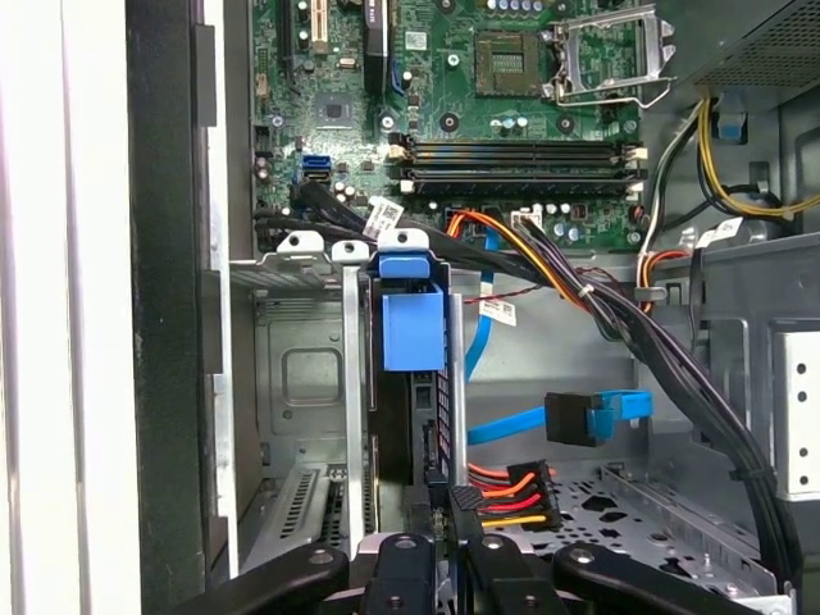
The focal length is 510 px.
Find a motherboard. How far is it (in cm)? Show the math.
Location: (419, 103)
Opposite edges: (253, 125), (639, 125)
Apparent span = 639 − 253 = 386 px
Real span ≈ 24.7 cm
Depth = focal length × real span / apparent span = 510 × 24.7 / 386 = 32.6 cm
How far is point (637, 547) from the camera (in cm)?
23.8
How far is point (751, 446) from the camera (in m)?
0.212
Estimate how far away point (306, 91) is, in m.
0.311
